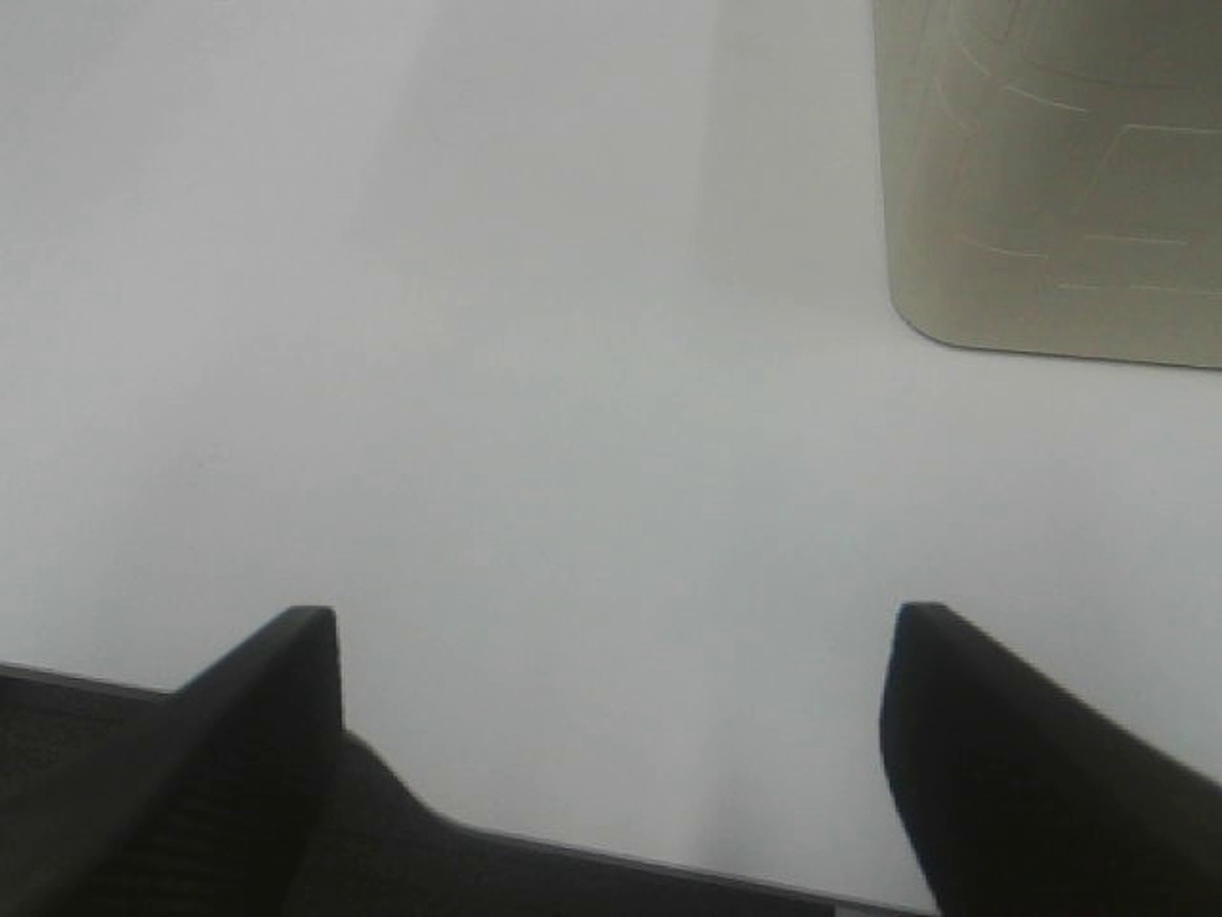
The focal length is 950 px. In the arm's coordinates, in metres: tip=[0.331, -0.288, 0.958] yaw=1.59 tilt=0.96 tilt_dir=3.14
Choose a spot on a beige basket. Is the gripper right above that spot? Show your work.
Beige basket: pixel (1051, 172)
Going straight down, the gripper lands at: (578, 913)
Gap right in the image ≈ 0.147 m
Gap up in the image ≈ 0.197 m
Image right, in the arm's axes = (cos(yaw), sin(yaw)) = (cos(1.59), sin(1.59)) = (-0.019, 1.000)
Image up, in the arm's axes = (-sin(yaw), cos(yaw)) = (-1.000, -0.019)
Move = gap right × image right + gap up × image up = 0.147 × (-0.019, 1.000) + 0.197 × (-1.000, -0.019) = (-0.200, 0.143) m
Target = tip + move = (0.331, -0.288) + (-0.200, 0.143) = (0.131, -0.145) m
Length of the move = √((-0.200)² + 0.143²) = 0.246 m
Lined up (within 0.02 m)? 0.246 ≥ 0.02, so no
